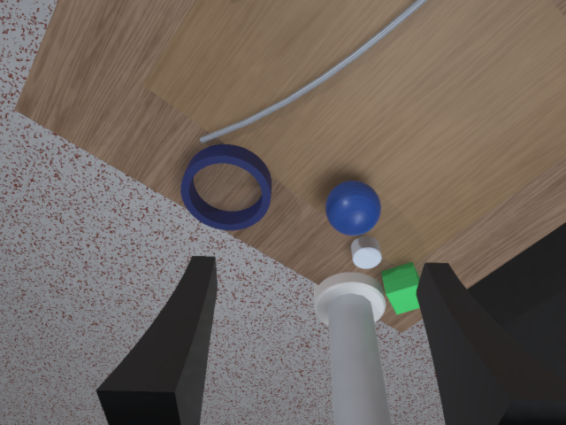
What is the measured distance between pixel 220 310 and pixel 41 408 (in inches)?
53.23

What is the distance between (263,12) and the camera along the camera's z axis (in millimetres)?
373

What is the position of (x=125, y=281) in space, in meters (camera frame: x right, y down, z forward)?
(-0.644, 0.279, 1.805)

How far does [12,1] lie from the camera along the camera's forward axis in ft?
3.883

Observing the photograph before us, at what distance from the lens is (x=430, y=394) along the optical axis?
2.208 m

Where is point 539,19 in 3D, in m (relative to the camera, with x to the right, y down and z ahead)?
(0.213, -0.161, 0.369)

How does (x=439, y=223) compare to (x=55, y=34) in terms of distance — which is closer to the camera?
(x=55, y=34)

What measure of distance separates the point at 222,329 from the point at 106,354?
0.608 metres

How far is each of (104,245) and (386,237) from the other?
56.30 inches

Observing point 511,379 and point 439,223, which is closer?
point 511,379

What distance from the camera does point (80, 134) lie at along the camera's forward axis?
448 mm

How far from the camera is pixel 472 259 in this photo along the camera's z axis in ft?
1.737

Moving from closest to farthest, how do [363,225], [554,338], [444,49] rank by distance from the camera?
[444,49] < [363,225] < [554,338]

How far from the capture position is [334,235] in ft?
1.690

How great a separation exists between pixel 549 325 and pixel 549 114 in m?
0.361

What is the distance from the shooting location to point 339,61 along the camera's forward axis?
395mm

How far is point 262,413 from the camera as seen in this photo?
237.3 centimetres
